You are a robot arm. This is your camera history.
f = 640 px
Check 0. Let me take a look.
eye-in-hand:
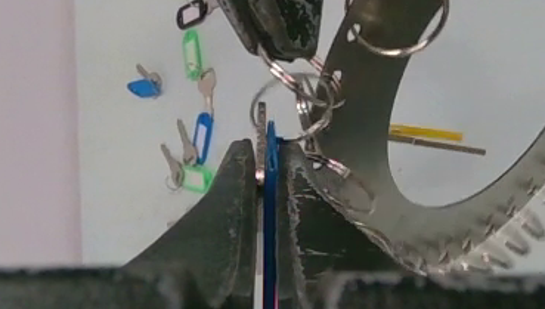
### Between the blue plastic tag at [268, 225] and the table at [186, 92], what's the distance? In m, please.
0.519

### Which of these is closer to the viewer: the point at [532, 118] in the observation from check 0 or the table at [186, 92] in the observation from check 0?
point at [532, 118] in the observation from check 0

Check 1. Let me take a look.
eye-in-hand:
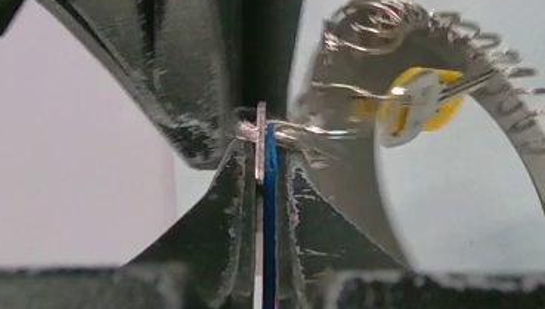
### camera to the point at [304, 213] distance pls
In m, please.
0.100

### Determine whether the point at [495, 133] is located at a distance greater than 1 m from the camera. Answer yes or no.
No.

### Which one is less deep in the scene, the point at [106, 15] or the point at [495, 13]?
point at [106, 15]

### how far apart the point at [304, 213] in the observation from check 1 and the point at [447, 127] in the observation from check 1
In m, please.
0.393

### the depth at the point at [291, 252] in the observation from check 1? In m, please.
0.086

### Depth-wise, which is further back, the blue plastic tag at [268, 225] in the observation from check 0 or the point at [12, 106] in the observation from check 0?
point at [12, 106] in the observation from check 0

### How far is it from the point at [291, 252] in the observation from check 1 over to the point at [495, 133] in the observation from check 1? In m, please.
0.382

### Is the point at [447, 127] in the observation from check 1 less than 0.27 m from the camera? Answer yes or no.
No.

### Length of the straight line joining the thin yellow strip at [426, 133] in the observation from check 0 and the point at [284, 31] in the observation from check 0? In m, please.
0.295

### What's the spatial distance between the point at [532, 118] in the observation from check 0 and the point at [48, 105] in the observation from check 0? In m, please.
0.579

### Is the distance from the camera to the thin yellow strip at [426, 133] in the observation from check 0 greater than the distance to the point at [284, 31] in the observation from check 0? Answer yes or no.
Yes.

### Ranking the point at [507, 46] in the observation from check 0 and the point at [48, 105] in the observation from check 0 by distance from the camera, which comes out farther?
point at [48, 105] in the observation from check 0

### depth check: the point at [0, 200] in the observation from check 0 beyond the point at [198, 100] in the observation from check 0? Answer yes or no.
Yes.

